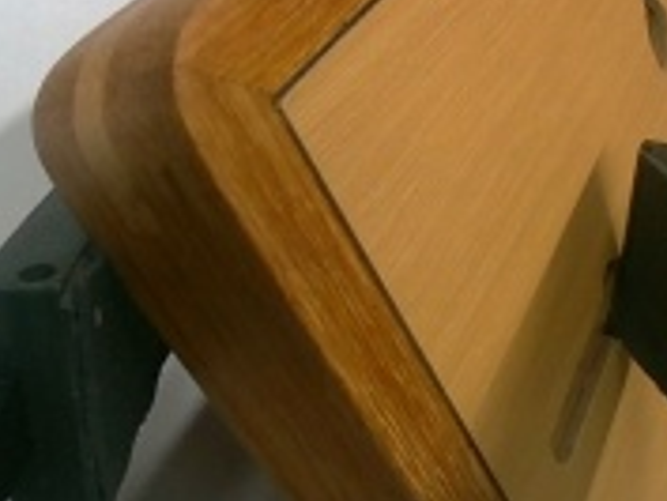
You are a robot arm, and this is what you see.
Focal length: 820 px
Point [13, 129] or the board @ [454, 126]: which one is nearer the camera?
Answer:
the board @ [454, 126]
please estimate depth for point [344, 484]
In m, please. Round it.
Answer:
0.07 m
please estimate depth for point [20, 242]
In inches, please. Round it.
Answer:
3 in
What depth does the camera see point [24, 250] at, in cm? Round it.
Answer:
8 cm
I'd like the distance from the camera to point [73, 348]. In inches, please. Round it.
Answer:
3 in
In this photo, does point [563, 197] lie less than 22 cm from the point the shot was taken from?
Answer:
yes
